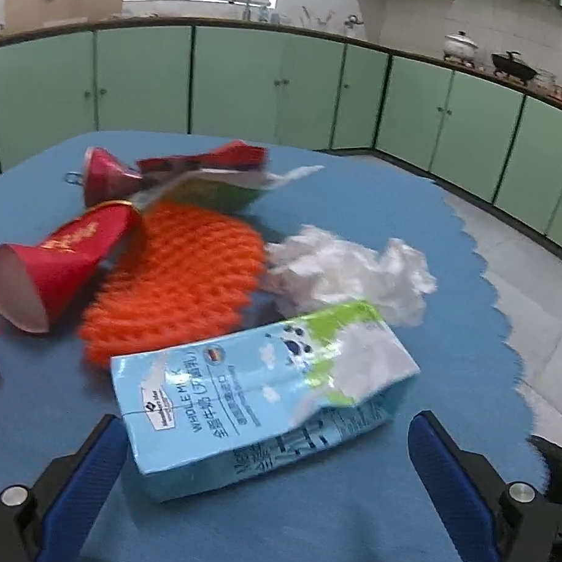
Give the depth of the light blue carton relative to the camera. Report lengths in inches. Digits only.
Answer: 5.0
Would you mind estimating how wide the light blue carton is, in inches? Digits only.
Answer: 2.1
